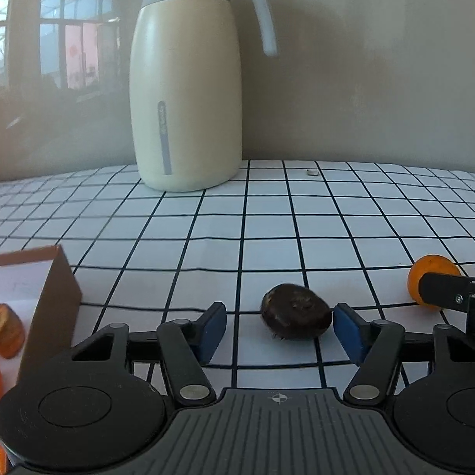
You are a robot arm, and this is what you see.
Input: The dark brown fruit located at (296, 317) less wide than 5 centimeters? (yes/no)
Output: Yes.
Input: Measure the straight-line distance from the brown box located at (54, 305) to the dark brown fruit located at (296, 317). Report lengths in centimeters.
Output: 14.2 centimeters.
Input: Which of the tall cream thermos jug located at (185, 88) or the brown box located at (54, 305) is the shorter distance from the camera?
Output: The brown box.
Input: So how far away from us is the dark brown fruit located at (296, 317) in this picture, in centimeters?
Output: 15.1 centimeters.
